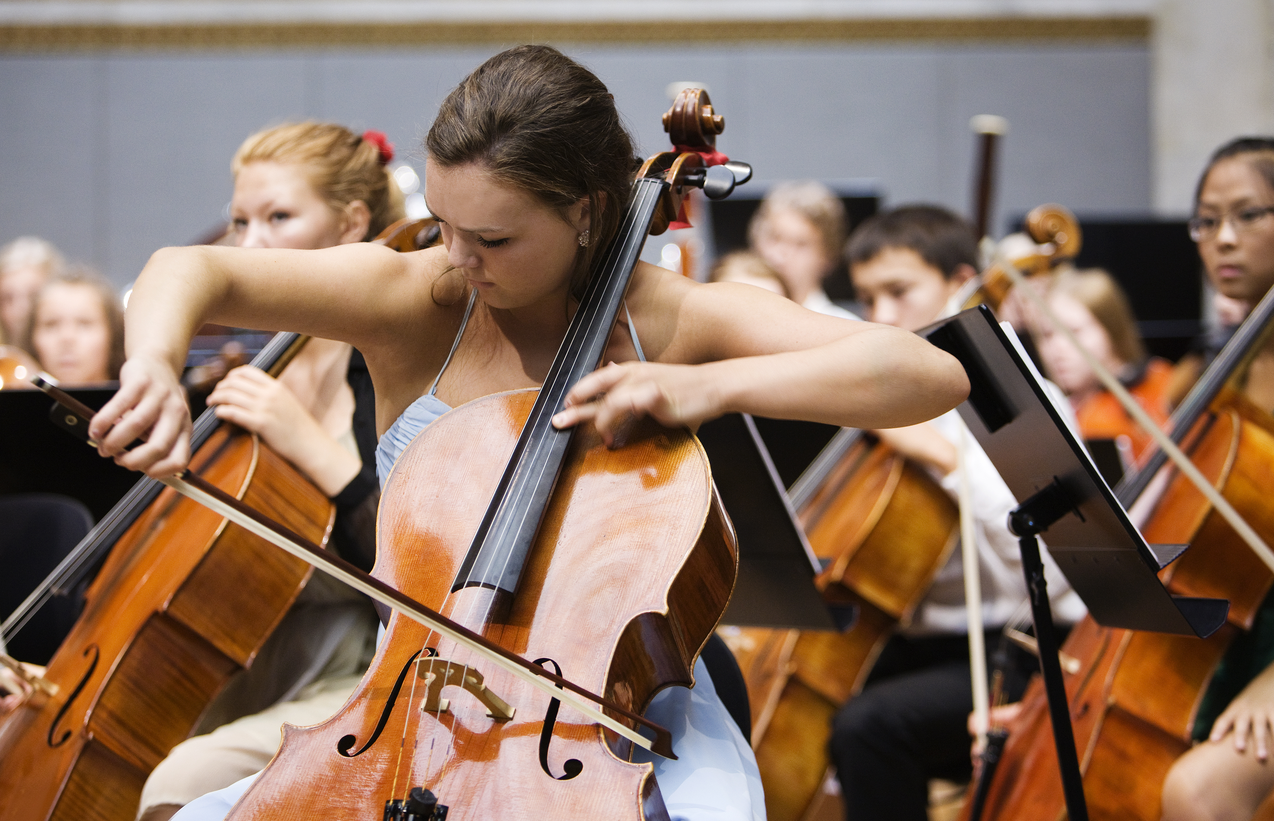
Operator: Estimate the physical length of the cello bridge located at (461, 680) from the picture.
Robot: 0.10 meters.
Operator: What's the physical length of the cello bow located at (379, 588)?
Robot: 0.66 meters.
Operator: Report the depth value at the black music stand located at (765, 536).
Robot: 1.98 meters.
